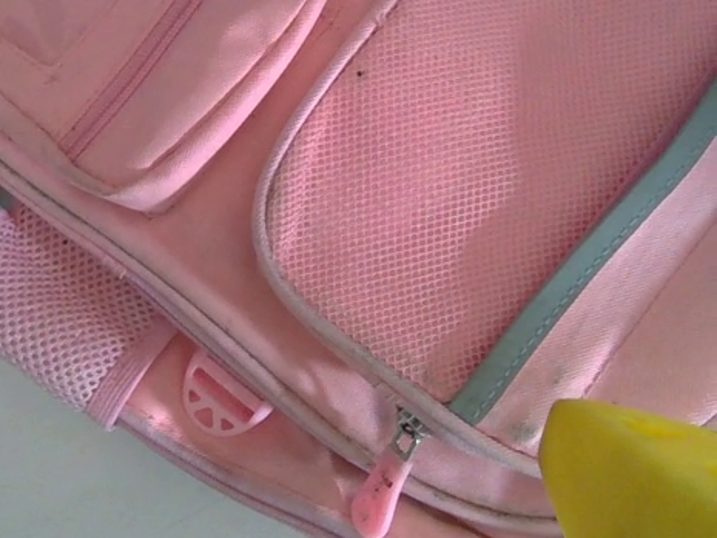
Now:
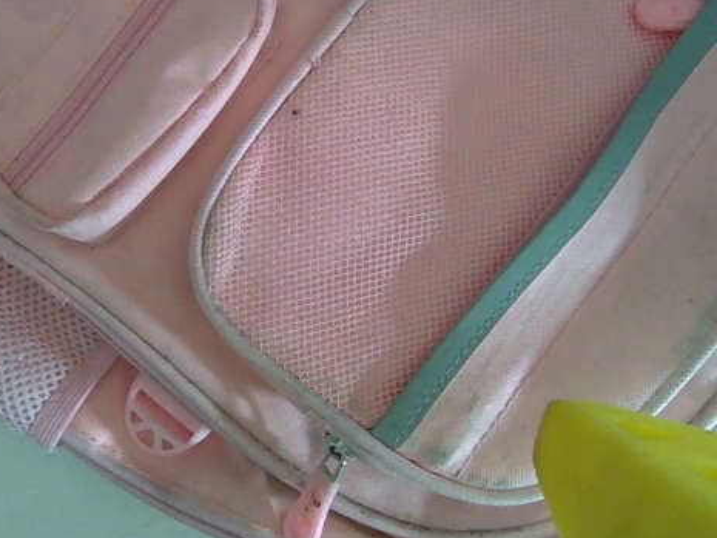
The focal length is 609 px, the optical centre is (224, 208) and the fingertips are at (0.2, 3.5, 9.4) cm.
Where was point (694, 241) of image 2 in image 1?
out of view
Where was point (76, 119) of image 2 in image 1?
[133, 86]
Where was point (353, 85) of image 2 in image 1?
[421, 44]
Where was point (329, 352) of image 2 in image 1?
[400, 322]
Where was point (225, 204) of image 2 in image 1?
[289, 169]
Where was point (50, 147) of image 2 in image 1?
[107, 115]
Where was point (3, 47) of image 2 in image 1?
[59, 16]
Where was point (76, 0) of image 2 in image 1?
out of view
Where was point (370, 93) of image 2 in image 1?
[439, 52]
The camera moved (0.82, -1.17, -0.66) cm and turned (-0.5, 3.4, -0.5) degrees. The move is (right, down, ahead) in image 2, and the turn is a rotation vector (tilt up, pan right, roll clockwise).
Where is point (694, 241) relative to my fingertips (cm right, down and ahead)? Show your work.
Match in image 1: out of view, so can't triangulate
Depth by eye ≈ 18.1 cm
Right of the camera ≈ 14.2 cm
Down from the camera ≈ 1.0 cm
From the fingertips = (right, down, depth) − fingertips = (14.2, 1.0, 18.1) − (0.2, 3.5, 9.4) = (14.0, -2.5, 8.7) cm
If I closed now, would that point be between the fingertips? no
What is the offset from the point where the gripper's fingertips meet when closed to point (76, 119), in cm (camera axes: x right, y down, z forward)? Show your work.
Match in image 1: (133, 86)
Lens distortion: small
Corrected for the turn = (133, 86) rotated by (0.5, -3.4, 0.5) degrees = (97, 78)
Shift in y = 78 − 119 = -41 px
Pixels from centre = 78 − 208 = -130 px
Depth = (focal length × move down − pixels from centre × move ahead) ÷ shift = (609 × (-1.17) − (-130) × (-0.66)) ÷ (-41) = (-712.53 − 85.8) ÷ (-41) = -798.33 ÷ (-41) = 19.5 cm
Right of the camera = (x − centre x) × depth ÷ focal length = (76 − 224) × 19.5 ÷ 609 = -4.7 cm
Down from the camera = (y − centre y) × depth ÷ focal length = (119 − 208) × 19.5 ÷ 609 = -2.8 cm
From the fingertips = (right, down, depth) − fingertips = (-4.7, -2.8, 19.5) − (0.2, 3.5, 9.4) = (-4.9, -6.3, 10.1) cm
If I closed now, would that point be between the fingertips? no
